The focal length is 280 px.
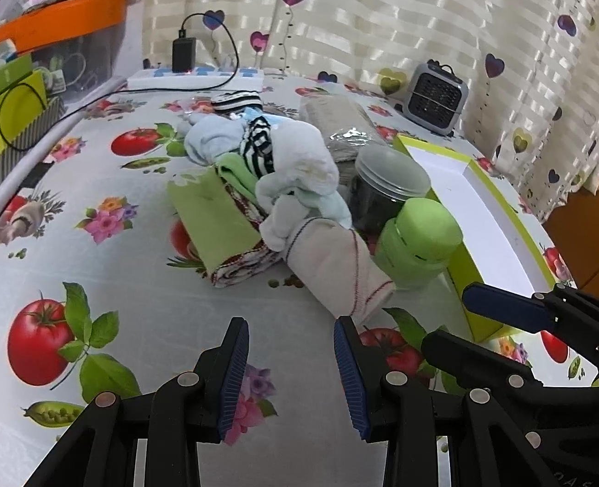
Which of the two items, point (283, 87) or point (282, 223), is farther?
point (283, 87)

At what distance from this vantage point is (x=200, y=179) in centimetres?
21.5

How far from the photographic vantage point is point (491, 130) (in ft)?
1.861

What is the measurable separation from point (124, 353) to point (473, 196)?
449 millimetres

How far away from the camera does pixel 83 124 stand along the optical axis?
0.991ft

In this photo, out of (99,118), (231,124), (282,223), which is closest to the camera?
(282,223)

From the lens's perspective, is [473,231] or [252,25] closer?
[473,231]

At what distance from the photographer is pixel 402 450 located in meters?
0.049

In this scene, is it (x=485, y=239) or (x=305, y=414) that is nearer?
(x=305, y=414)

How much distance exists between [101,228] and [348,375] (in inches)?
8.72

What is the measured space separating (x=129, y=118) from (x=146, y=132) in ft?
0.223

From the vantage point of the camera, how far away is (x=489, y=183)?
34.5cm

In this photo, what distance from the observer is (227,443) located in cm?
12.3

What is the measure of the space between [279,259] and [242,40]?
0.535 m

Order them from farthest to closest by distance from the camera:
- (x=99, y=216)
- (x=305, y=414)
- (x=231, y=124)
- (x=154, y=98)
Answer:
(x=154, y=98) → (x=231, y=124) → (x=99, y=216) → (x=305, y=414)

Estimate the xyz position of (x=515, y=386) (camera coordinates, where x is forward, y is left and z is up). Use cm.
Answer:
(7.1, -8.0, -5.1)

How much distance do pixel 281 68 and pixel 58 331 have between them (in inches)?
24.52

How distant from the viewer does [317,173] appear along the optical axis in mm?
177

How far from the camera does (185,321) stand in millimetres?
167

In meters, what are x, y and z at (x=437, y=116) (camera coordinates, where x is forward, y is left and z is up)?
(0.490, -0.283, 0.260)

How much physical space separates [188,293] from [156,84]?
1.413 feet

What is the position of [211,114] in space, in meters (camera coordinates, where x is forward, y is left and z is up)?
(0.279, 0.095, 0.143)

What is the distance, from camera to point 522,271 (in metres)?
0.274
